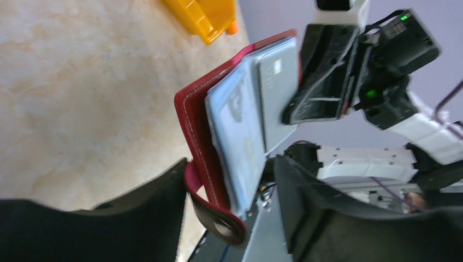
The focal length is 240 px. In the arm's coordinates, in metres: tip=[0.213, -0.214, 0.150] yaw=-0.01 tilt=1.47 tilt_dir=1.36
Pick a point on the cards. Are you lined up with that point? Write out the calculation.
Cards: pixel (240, 125)
Going straight down, the gripper lands at: (90, 185)
Error right in the picture ≈ -0.001 m
Error up in the picture ≈ 0.024 m
Picture right, in the arm's axes = (cos(yaw), sin(yaw)) = (cos(-0.01), sin(-0.01)) = (1.000, -0.010)
Picture up, in the arm's axes = (-sin(yaw), cos(yaw)) = (0.010, 1.000)
Move = error right × picture right + error up × picture up = -0.001 × (1.000, -0.010) + 0.024 × (0.010, 1.000) = (-0.001, 0.024) m
Target = tip + move = (0.213, -0.214) + (-0.001, 0.024) = (0.212, -0.190) m
Length of the move = √((-0.001)² + 0.024²) = 0.024 m
Lined up (within 0.02 m)? 0.024 ≥ 0.02, so no
